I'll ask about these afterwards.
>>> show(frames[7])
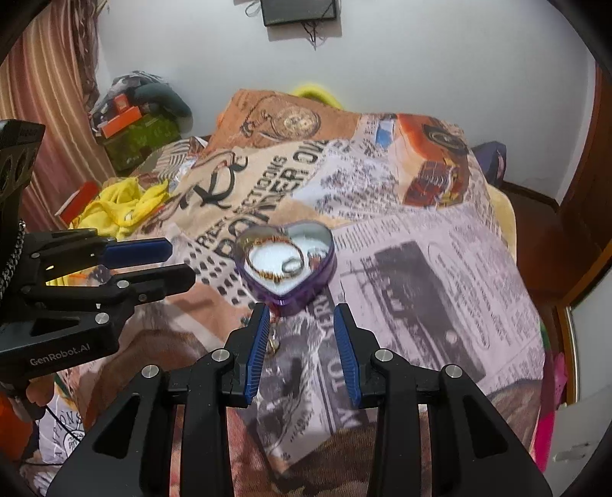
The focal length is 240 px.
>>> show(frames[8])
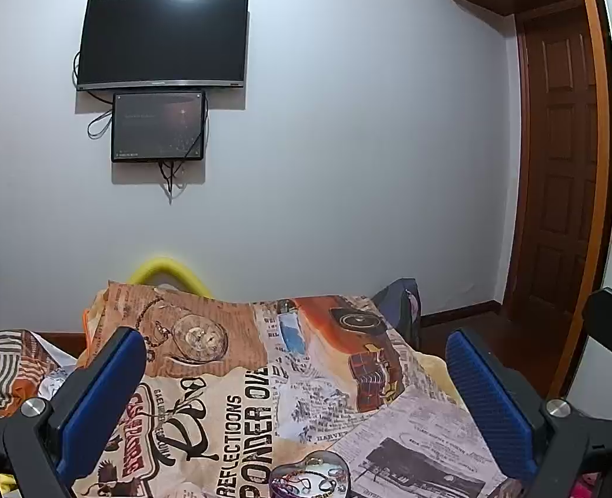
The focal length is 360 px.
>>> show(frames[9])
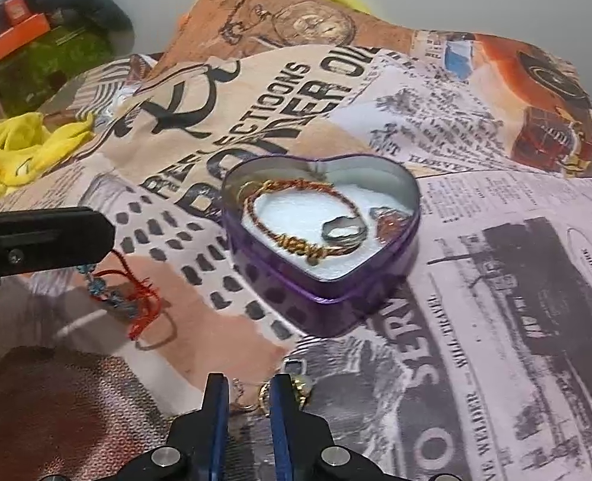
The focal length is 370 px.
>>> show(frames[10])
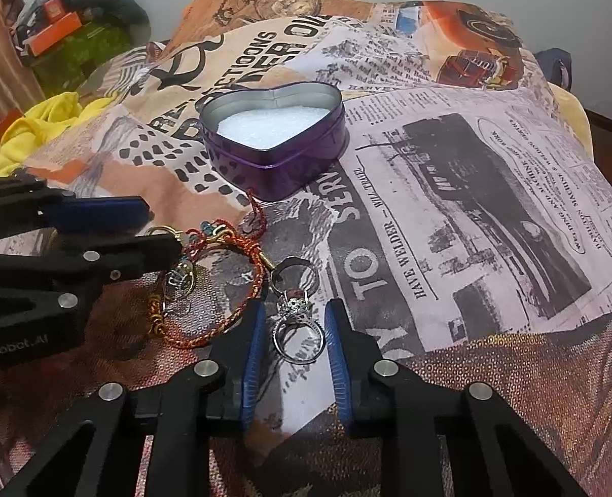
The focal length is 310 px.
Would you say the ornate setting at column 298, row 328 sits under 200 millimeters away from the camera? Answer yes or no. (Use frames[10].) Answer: Yes
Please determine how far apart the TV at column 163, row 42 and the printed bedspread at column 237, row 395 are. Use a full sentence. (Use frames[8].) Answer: Between the TV at column 163, row 42 and the printed bedspread at column 237, row 395, the distance is 1358 millimeters.
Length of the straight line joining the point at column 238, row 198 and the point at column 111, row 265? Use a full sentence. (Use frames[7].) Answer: As the crow flies, the point at column 238, row 198 to the point at column 111, row 265 is 231 millimeters.
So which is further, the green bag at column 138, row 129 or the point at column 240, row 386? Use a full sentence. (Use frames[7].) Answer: Measured from the camera, the farther of the green bag at column 138, row 129 and the point at column 240, row 386 is the green bag at column 138, row 129.
